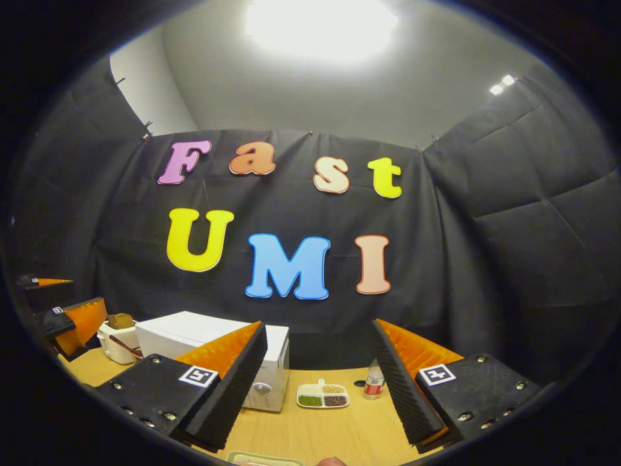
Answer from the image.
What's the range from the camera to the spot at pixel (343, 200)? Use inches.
around 39.5 inches
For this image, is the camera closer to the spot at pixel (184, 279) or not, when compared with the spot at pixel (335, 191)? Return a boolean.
true
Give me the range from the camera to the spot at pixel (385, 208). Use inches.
around 39.5 inches
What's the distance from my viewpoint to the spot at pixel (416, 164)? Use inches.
around 41.6 inches
